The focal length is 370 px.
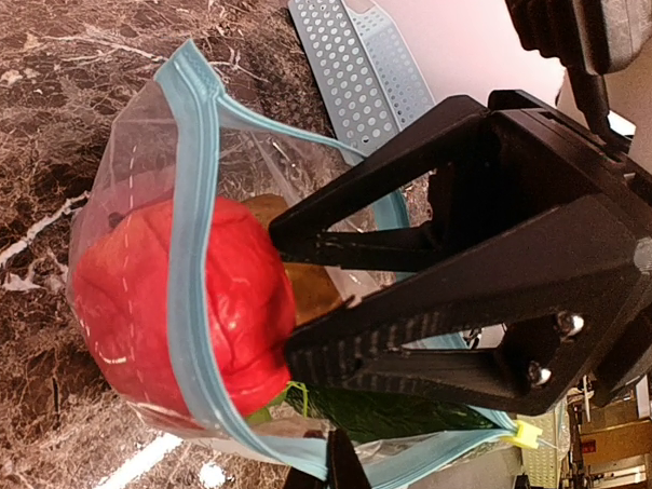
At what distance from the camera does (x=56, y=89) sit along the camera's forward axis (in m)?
0.18

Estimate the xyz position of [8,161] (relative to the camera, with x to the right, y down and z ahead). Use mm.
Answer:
(-176, -47, 148)

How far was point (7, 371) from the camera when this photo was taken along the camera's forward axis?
123 mm

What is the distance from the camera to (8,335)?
129mm

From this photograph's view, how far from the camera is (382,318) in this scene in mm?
71

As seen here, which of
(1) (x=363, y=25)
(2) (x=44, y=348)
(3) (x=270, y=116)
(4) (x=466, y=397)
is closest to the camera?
(4) (x=466, y=397)

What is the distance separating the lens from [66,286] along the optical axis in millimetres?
161

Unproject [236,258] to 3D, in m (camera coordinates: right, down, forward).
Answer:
(-0.022, 0.003, 0.088)

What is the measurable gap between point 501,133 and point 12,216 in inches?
8.82

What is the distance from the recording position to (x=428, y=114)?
0.366ft

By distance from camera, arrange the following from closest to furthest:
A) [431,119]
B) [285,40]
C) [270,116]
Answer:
[431,119] → [270,116] → [285,40]

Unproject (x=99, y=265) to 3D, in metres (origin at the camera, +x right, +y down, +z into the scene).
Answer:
(-0.060, 0.005, 0.086)

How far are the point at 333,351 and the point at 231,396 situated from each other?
28 millimetres

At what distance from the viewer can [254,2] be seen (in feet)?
1.29

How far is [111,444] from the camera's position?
0.496 feet

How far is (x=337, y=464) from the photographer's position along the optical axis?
0.07 metres

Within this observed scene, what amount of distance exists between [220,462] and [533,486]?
32.78 inches

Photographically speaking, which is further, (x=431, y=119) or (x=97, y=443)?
(x=97, y=443)

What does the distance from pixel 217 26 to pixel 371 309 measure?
0.36 m

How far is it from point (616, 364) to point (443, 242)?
74 millimetres

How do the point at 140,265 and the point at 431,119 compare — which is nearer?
the point at 140,265

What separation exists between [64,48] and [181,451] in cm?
27.6

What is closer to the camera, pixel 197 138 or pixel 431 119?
pixel 197 138
